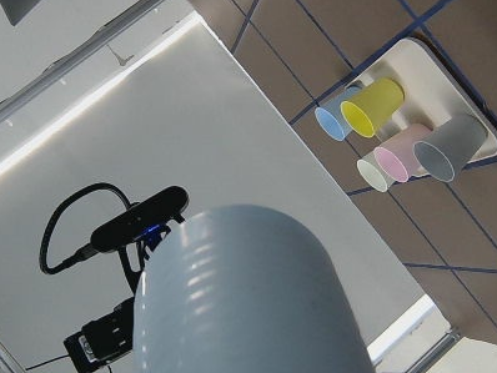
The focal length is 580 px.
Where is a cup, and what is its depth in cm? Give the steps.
Pixel: (455, 141)
Opposite edges: (426, 169), (476, 119)
Apparent size = √((476 − 426)² + (169 − 119)²) = 71 px
True size ≈ 10.3 cm
Distance from the camera = focal length × true size / apparent size = 580 × 10.3 / 71 = 84.1 cm
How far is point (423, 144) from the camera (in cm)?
86.0
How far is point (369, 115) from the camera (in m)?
0.945
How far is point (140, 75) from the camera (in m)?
2.697
